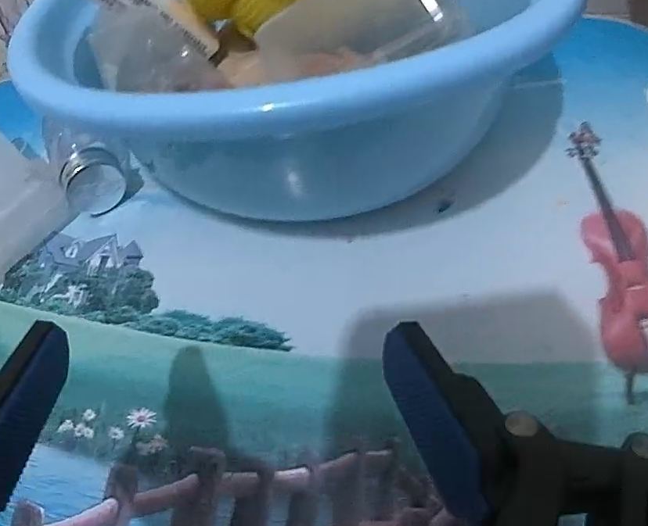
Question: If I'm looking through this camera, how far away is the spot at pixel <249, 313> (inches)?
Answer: 7.1 in

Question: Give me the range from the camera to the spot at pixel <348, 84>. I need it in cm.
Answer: 10.0 cm

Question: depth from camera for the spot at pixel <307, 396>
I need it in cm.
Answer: 16.1 cm

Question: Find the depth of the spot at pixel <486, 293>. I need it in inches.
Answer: 6.9 in

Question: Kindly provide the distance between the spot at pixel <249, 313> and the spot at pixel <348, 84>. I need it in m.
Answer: 0.106 m

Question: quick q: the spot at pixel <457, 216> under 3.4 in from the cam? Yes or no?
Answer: no

